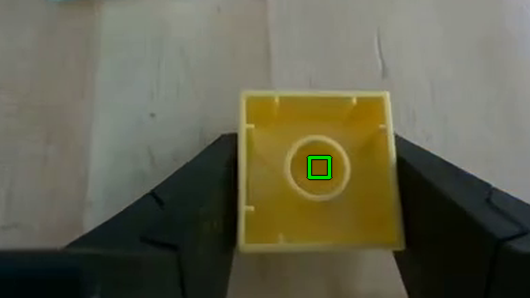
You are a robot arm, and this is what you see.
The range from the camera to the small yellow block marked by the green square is 3.7 in.
